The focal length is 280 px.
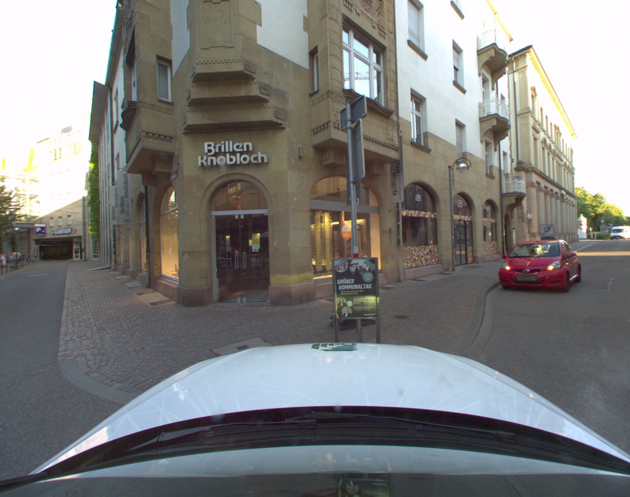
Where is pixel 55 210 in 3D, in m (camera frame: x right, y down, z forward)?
(-35.46, -5.21, 39.96)

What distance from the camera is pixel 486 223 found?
1748 cm

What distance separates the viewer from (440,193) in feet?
38.4

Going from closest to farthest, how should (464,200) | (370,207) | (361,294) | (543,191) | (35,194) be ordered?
1. (361,294)
2. (370,207)
3. (464,200)
4. (543,191)
5. (35,194)

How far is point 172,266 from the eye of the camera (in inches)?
404

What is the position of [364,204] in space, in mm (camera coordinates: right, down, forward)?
(1840, -1587, 9955)

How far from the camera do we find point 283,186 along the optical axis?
6633 millimetres

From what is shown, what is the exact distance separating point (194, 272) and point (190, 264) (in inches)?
8.8

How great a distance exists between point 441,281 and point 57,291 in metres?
14.0

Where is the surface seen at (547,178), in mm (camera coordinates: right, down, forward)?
(23526, -6974, 26197)

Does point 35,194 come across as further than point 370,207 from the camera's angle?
Yes

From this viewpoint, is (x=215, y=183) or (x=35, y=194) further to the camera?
(x=35, y=194)

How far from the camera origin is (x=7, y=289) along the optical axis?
12.4 m

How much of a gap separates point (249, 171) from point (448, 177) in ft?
31.1

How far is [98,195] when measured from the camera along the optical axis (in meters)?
29.2

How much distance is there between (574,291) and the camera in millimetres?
7075

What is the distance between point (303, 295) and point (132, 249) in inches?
420

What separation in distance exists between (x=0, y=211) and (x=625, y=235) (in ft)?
295

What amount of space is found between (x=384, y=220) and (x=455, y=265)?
623cm

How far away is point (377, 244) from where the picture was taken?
940 centimetres

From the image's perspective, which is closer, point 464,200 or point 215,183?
point 215,183

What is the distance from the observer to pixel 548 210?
27.7 m

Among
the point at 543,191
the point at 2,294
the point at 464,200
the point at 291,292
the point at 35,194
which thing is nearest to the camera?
the point at 291,292
